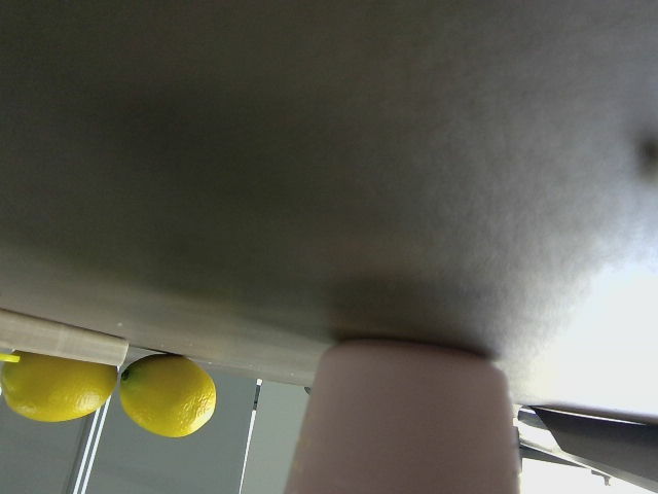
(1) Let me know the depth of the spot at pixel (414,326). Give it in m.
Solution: approximately 0.103 meters
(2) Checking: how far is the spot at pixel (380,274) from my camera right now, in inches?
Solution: approximately 2.7 inches
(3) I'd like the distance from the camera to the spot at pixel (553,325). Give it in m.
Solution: approximately 0.082 meters
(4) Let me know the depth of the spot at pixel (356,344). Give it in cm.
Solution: approximately 12.9 centimeters
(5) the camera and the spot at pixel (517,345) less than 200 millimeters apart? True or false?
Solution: true
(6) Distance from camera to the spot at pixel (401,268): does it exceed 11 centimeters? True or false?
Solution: false
